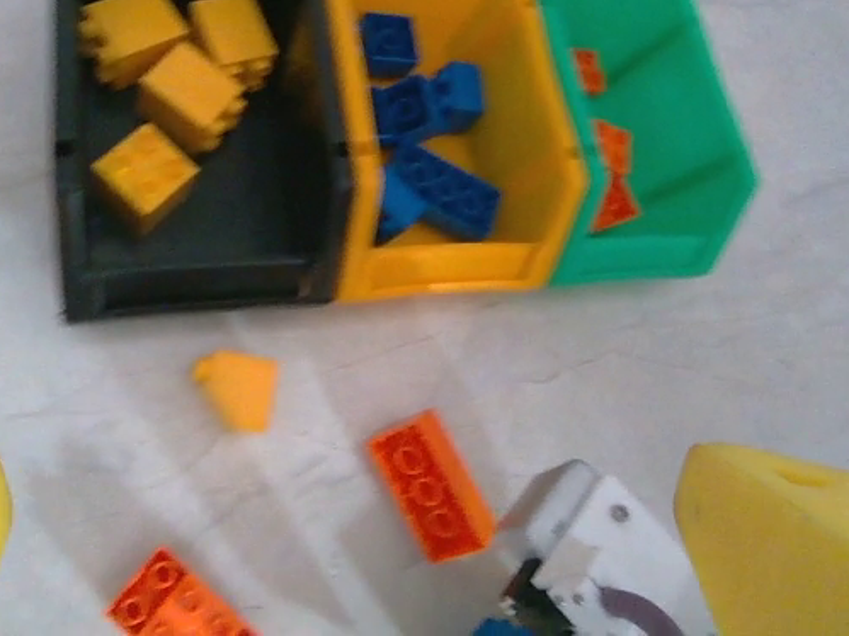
1. Seen from the camera, which direction should I sweep my arm to get from the orange brick located at (441, 504) over to the yellow brick located at (147, 176): left or right?
[A] left
[B] right
[A] left
2. Someone who gets it wrong says the yellow brick located at (147, 176) is on which side of the gripper in the camera view, right or left?
[A] left
[B] right
[B] right
